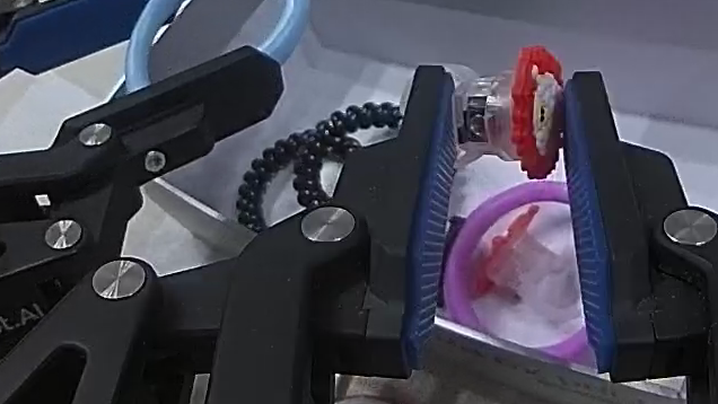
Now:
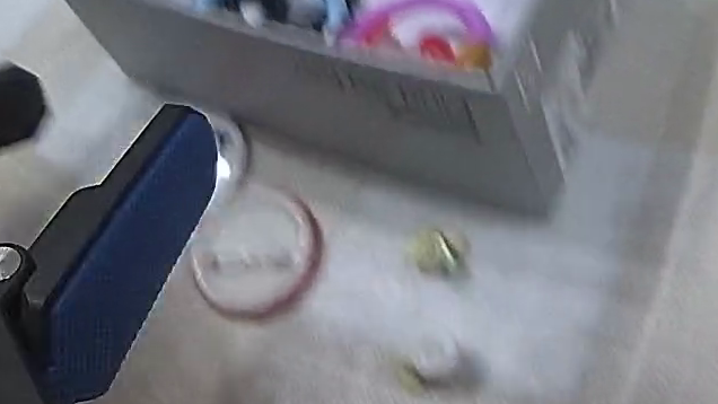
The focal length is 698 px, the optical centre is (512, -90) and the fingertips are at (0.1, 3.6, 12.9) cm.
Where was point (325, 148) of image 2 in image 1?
[436, 361]
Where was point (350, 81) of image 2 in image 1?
[490, 351]
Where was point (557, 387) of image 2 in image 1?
out of view
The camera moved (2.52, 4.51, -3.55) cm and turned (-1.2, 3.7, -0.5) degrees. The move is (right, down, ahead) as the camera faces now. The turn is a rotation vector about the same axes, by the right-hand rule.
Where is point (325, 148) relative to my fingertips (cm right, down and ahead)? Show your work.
Match in image 1: (436, 361)
Lens distortion: too large to triangulate
Depth by eye ≈ 19.5 cm
Right of the camera ≈ -5.6 cm
Down from the camera ≈ 7.1 cm
From the fingertips = (right, down, depth) - fingertips = (-5.6, 7.1, 19.5) - (0.1, 3.6, 12.9) = (-5.7, 3.5, 6.6) cm
Between the fingers? no
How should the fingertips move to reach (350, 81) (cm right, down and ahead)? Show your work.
Match in image 1: (490, 351)
Lens distortion: too large to triangulate
Depth by eye ≈ 15.3 cm
Right of the camera ≈ -3.7 cm
Down from the camera ≈ 3.9 cm
From the fingertips = (right, down, depth) - fingertips = (-3.7, 3.9, 15.3) - (0.1, 3.6, 12.9) = (-3.8, 0.3, 2.4) cm
Between the fingers? no
